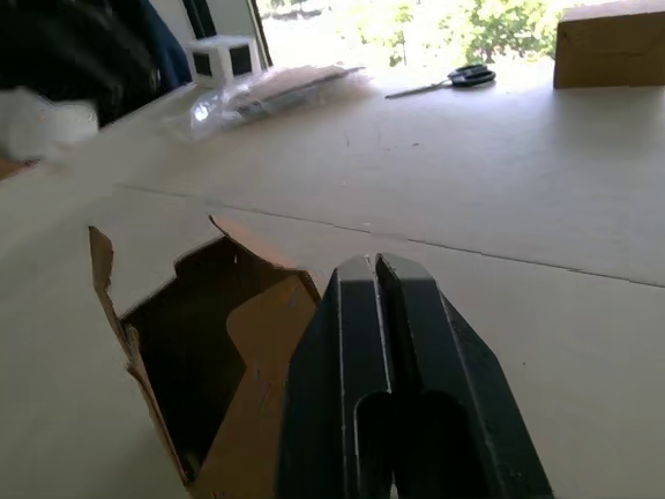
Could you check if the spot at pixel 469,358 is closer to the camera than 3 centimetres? No.
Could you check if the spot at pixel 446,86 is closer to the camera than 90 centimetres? Yes.
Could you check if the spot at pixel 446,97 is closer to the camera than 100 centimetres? Yes.
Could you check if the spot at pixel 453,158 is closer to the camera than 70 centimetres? Yes.
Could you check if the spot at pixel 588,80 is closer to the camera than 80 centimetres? Yes.
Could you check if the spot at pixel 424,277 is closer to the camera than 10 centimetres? Yes.
